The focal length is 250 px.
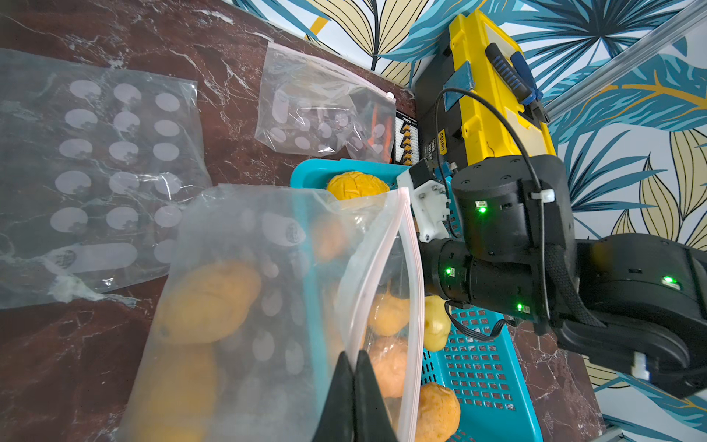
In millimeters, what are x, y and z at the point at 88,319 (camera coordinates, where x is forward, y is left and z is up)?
(227, 243, -86)

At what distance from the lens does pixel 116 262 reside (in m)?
0.249

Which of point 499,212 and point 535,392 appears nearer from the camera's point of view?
point 499,212

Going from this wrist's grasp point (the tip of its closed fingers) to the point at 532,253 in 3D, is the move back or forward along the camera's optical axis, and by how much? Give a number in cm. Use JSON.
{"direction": "forward", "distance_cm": 7.7}

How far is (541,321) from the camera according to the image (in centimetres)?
18.2

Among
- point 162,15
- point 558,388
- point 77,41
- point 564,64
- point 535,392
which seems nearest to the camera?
point 77,41

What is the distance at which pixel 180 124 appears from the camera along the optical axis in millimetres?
320

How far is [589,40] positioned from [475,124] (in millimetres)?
472

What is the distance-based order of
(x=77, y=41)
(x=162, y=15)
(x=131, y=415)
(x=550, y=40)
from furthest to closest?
1. (x=550, y=40)
2. (x=162, y=15)
3. (x=77, y=41)
4. (x=131, y=415)

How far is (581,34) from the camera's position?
0.554 metres

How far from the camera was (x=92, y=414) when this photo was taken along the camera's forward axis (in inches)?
8.25

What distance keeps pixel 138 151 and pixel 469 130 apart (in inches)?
17.53

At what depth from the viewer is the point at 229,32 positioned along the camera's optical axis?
41.0 cm

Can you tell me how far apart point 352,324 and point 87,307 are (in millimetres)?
288

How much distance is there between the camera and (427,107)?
1.720ft

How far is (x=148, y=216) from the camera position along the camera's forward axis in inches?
10.80

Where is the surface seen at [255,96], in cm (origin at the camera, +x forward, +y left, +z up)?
(39.1, 15.4, 18.2)

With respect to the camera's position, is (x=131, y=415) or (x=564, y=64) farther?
(x=564, y=64)

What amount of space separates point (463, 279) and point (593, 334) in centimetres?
8.7

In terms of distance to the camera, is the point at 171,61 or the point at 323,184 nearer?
the point at 323,184

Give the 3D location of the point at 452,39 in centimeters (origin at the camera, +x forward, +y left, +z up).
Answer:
(48.2, -19.4, 32.9)

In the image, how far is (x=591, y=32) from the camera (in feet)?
1.805

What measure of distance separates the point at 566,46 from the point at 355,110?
0.539 meters

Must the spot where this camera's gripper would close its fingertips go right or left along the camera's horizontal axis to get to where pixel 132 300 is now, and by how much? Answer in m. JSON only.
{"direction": "left", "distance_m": 0.219}

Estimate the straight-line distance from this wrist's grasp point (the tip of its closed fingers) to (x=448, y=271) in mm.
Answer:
164

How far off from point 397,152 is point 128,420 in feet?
1.575

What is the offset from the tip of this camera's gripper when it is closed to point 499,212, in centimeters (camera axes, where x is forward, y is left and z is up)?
(7.4, -10.0, 5.5)
